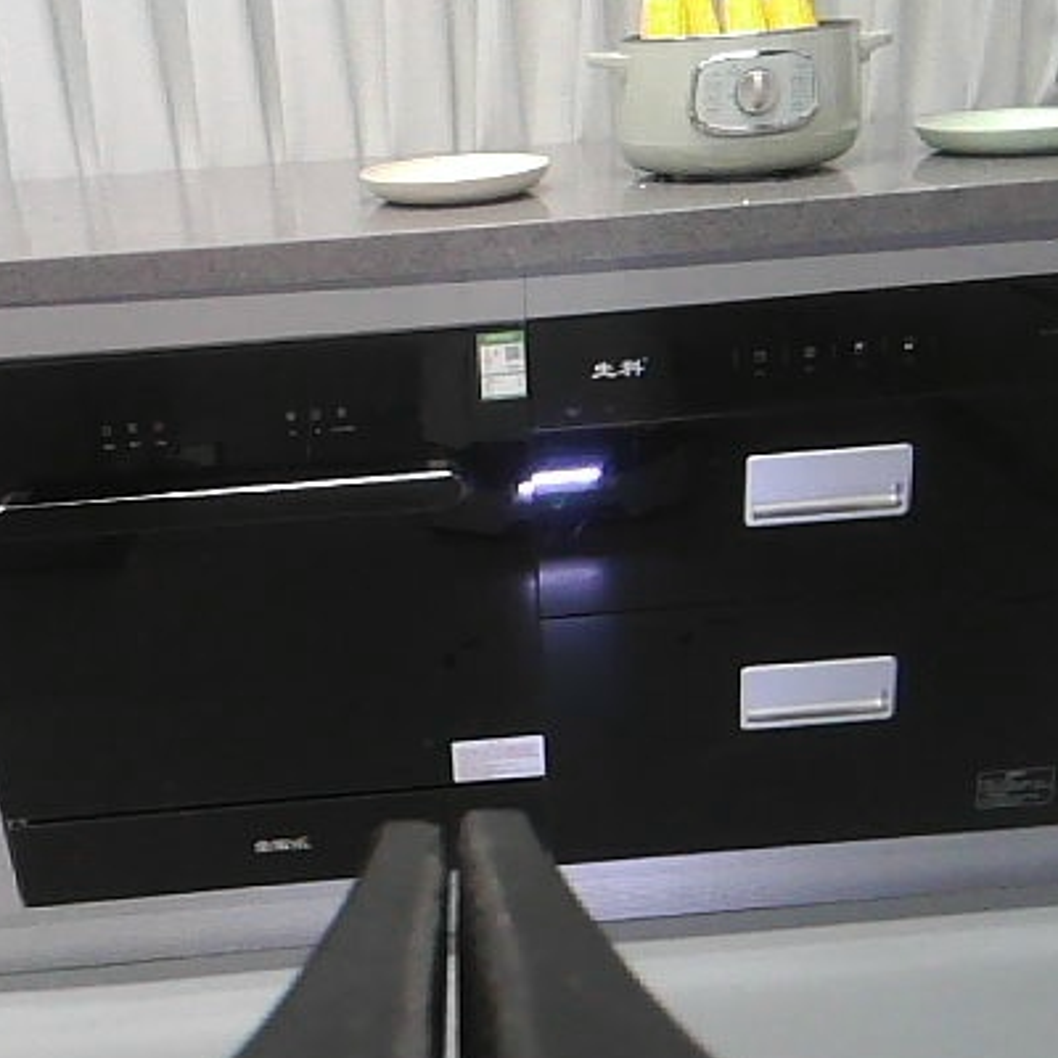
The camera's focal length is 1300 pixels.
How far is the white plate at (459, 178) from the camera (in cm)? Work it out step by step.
Physical size ~ 17.4 cm
Endpoints: (366, 185), (543, 173)
Apparent size = sqrt((543 - 366)**2 + (185 - 173)**2) = 177 px
Depth = focal length * physical size / apparent size = 1300 * 17.4 / 177 = 127.8 cm
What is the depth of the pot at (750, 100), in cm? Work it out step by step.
Physical size ~ 23.5 cm
Endpoints: (619, 111), (861, 91)
Apparent size = sqrt((861 - 619)**2 + (111 - 91)**2) = 243 px
Depth = focal length * physical size / apparent size = 1300 * 23.5 / 243 = 125.7 cm
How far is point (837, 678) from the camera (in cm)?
138.7
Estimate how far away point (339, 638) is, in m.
1.33
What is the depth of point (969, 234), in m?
1.19
